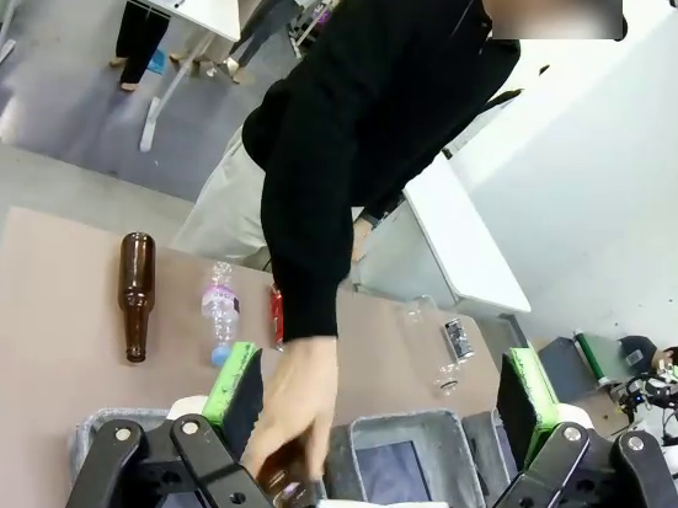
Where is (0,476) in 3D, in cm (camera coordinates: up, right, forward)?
(-24.2, -36.8, 33.8)

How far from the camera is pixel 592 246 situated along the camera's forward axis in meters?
3.129

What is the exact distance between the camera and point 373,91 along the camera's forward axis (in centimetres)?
54.9

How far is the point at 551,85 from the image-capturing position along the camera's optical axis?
2.032m

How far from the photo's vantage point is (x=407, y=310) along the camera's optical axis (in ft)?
3.507

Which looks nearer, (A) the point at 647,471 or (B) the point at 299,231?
(A) the point at 647,471

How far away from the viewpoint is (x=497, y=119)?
2.293m

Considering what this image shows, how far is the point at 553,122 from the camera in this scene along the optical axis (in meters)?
2.064

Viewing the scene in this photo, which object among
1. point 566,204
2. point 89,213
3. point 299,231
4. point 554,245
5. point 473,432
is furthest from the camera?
point 554,245

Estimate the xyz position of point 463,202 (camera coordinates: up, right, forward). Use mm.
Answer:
(229, 552, 1926)

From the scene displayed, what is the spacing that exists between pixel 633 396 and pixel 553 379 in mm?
1018

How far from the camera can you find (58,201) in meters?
1.580

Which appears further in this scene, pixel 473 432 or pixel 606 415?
pixel 606 415

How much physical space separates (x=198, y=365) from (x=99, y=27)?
9.359ft

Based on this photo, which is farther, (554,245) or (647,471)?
(554,245)

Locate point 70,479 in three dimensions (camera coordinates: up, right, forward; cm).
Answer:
(-25.6, -30.6, 39.7)

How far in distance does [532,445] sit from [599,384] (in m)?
2.195

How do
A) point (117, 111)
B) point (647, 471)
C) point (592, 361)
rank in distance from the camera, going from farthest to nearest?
point (117, 111) > point (592, 361) > point (647, 471)

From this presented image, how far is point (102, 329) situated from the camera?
543mm

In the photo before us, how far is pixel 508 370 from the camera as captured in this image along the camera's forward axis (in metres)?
0.127

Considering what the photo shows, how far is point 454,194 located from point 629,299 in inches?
84.71

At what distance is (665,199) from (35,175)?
397.8cm

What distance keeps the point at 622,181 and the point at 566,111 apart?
36.34 inches
